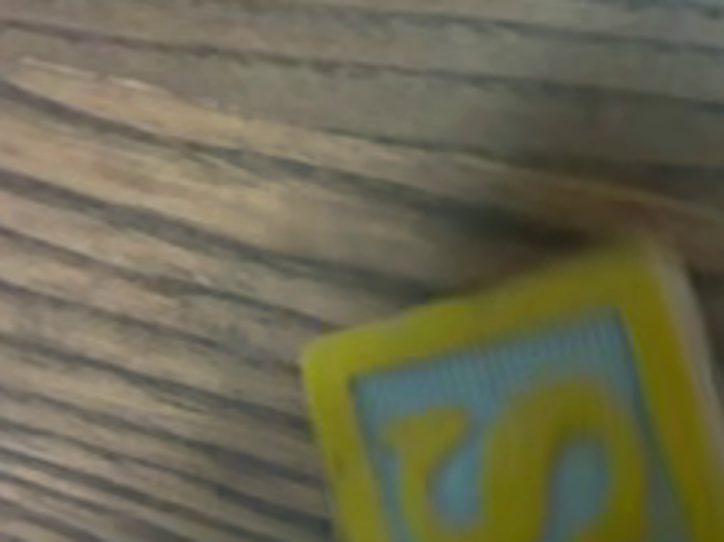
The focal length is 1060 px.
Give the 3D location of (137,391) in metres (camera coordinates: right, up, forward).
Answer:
(-0.024, -0.013, 0.128)

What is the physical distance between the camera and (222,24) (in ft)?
0.41

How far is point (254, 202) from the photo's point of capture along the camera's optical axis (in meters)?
0.12

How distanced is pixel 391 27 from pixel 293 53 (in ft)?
0.04

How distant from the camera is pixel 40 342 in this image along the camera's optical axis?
0.433 feet

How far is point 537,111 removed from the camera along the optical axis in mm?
112

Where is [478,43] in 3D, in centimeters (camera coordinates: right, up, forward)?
(1.3, 2.5, 11.4)

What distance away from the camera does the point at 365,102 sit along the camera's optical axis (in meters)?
0.12

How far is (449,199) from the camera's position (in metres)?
0.12

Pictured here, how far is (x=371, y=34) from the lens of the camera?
0.12 metres

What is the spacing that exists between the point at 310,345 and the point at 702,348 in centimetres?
4.1

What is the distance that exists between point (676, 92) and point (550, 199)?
18mm

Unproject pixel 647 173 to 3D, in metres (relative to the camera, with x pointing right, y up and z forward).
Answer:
(0.030, 0.010, 0.108)

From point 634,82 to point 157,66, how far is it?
5.4 centimetres

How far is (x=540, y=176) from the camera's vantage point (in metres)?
0.11

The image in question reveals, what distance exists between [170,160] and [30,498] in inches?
1.65

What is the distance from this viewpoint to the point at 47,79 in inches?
5.19
